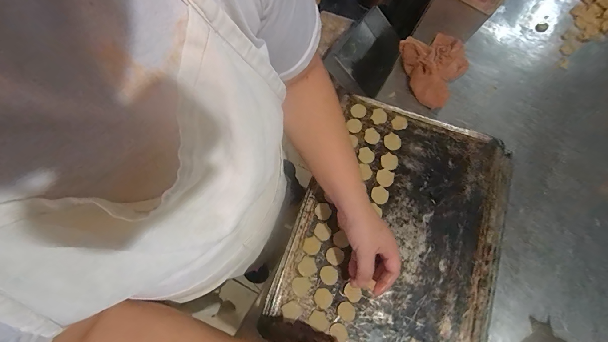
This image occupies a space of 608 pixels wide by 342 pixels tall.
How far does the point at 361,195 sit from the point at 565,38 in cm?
70.3

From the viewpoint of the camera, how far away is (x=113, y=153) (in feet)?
0.58

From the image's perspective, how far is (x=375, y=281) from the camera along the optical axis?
431 mm

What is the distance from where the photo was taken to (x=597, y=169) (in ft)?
1.92

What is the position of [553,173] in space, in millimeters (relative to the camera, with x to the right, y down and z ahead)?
(504, 5, 583)

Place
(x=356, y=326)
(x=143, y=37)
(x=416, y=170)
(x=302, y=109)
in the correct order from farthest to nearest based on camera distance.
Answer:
(x=416, y=170)
(x=356, y=326)
(x=302, y=109)
(x=143, y=37)

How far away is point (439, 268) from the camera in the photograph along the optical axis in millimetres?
495

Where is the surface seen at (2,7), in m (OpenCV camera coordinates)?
(-0.123, -0.067, 0.115)

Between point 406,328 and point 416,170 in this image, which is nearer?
point 406,328

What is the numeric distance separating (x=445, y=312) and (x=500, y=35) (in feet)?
2.13

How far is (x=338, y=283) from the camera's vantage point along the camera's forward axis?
1.585ft

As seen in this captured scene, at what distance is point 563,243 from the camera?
21.34 inches

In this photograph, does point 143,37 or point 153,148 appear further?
point 153,148

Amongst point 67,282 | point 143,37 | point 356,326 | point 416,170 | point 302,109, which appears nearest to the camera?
point 143,37

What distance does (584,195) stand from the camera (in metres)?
0.57

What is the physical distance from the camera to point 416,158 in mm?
557

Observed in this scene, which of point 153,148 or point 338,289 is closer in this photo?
point 153,148

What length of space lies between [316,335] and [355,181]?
0.850 feet

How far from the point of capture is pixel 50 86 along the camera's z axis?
142mm

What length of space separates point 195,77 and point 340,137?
24.5 centimetres

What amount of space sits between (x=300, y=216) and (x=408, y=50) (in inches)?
17.13

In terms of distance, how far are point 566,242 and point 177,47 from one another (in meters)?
0.71

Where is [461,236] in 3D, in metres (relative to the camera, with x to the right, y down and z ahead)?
(0.275, 0.116, 0.504)
